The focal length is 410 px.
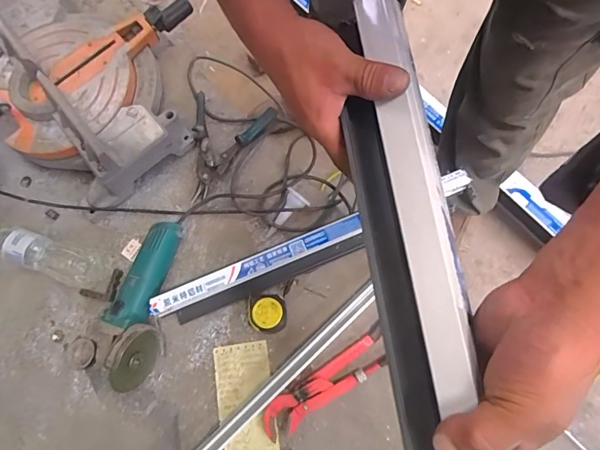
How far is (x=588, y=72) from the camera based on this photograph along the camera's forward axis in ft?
1.875

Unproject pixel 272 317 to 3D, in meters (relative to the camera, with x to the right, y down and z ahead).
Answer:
(-0.044, 0.146, 0.641)

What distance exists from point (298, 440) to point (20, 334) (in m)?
0.492

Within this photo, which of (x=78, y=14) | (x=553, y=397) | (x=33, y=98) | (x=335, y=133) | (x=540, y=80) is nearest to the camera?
(x=553, y=397)

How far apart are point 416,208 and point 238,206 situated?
48.4 cm

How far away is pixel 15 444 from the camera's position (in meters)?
0.618

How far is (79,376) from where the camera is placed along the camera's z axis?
25.76 inches

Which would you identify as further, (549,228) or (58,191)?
(549,228)

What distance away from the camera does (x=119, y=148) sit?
692mm

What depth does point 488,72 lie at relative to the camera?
623mm

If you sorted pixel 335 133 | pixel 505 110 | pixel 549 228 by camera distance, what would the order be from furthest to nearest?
pixel 549 228 > pixel 505 110 > pixel 335 133

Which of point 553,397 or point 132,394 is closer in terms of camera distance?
point 553,397

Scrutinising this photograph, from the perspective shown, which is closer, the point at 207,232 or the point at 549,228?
the point at 207,232

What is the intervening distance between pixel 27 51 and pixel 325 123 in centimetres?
65.9

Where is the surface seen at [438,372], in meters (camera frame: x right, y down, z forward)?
(0.089, 0.096, 0.268)

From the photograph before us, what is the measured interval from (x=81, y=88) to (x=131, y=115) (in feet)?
0.337

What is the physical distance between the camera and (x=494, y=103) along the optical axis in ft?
2.104

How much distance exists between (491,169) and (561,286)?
1.927ft

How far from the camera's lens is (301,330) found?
0.678m

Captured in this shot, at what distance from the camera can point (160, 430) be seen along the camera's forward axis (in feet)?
2.076

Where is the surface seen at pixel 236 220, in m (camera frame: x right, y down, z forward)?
(-0.116, -0.009, 0.738)

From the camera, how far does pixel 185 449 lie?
62.7 centimetres

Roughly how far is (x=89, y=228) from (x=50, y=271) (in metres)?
0.098
